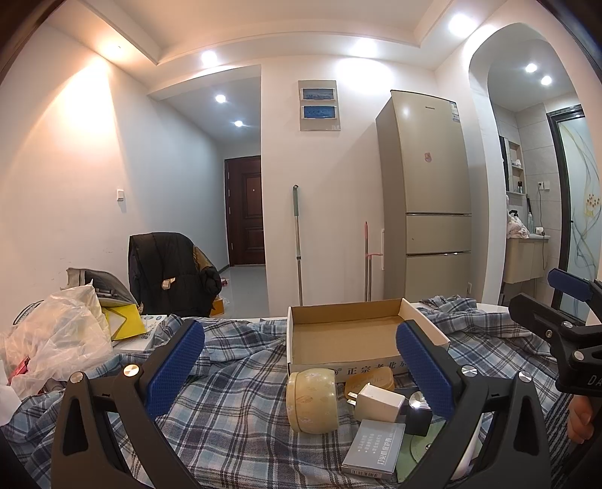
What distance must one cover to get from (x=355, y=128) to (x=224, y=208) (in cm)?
332.6

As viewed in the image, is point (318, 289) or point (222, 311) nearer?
point (318, 289)

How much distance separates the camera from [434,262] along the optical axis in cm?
128.3

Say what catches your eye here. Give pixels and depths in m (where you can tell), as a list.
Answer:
- plaid cloth (240, 395): 0.250 m
- grey card box (376, 448)
- white charger (380, 401): 0.185 m

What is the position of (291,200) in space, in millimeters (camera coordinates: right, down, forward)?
(-73, -409, 1730)

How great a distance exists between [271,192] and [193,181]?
6.262 ft

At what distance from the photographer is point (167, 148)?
221.4cm

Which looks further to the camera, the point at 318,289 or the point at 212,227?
the point at 212,227

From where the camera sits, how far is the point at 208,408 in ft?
0.730

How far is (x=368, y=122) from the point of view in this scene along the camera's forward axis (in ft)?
5.264

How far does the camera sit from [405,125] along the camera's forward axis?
1.151 meters

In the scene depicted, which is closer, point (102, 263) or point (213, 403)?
point (213, 403)

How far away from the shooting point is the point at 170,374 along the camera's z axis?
7.0 cm

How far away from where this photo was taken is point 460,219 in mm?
1226

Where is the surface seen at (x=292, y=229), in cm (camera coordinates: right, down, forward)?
(-6.2, -18.5, 175.9)

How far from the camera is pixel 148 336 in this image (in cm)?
34.9

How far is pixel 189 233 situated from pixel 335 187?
2147 mm

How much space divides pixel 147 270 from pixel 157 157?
1.548 meters
